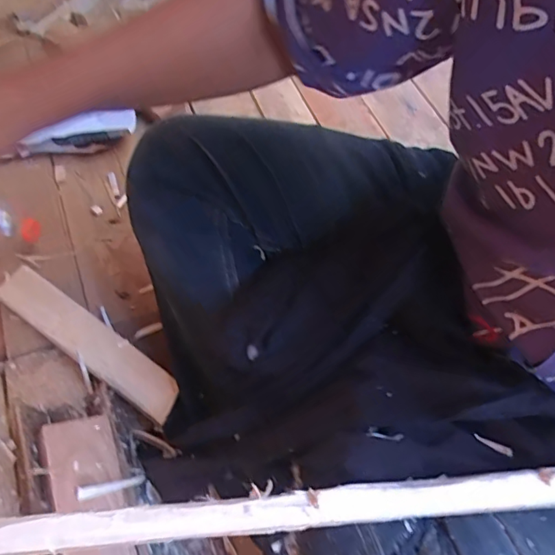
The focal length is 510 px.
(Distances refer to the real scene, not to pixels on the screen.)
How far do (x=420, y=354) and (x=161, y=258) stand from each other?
236mm

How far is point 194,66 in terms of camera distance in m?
0.383

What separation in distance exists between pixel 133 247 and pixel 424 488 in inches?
18.65

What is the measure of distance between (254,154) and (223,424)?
24.1 centimetres

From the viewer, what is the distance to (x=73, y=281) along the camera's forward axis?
0.607 meters

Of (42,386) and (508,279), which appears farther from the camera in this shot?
(42,386)

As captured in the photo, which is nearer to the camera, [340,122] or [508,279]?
[508,279]

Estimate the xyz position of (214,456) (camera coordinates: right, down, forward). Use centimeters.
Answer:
(-5.0, 14.3, 40.7)

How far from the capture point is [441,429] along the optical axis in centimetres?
33.4

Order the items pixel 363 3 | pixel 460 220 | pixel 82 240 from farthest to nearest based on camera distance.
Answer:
pixel 82 240 → pixel 460 220 → pixel 363 3

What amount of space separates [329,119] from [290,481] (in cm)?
54.1

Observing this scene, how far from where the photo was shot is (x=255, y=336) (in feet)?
1.311

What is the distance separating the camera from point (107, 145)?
0.713m

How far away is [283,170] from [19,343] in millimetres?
357

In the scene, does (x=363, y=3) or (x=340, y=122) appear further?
(x=340, y=122)

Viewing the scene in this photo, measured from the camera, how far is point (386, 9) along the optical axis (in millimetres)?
284

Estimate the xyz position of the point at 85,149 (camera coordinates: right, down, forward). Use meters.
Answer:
(-0.267, -0.178, 0.707)

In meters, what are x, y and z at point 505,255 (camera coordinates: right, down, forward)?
(0.159, -0.015, 0.360)

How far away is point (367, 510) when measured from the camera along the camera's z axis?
11.33 inches

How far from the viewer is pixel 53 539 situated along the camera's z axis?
0.261 metres

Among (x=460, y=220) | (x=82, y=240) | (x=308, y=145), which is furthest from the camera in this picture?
(x=82, y=240)

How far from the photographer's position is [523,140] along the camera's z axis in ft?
0.957

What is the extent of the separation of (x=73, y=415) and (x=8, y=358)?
0.104m
